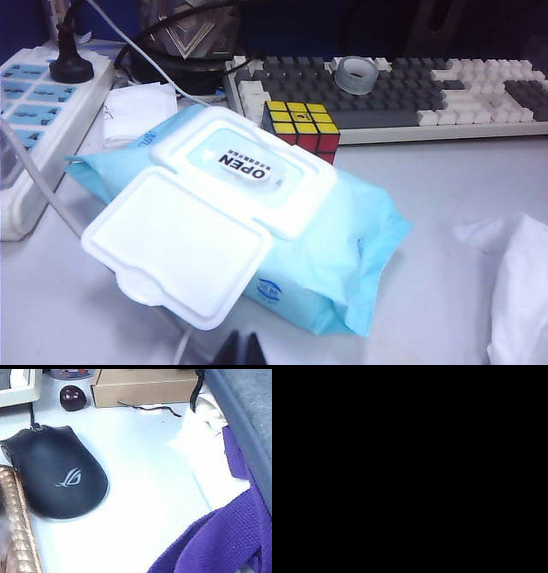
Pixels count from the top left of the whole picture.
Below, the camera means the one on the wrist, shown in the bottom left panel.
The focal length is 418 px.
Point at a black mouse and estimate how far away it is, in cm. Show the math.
Location: (55, 469)
Edge pixels: (22, 487), (91, 453)
Apparent size = √((91 - 22)² + (487 - 453)²) = 77 px
True size ≈ 5.9 cm
Distance = focal length · true size / apparent size = 418 · 5.9 / 77 = 32.0 cm
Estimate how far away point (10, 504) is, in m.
0.294
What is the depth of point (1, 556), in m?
0.266
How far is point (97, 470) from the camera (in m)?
0.332
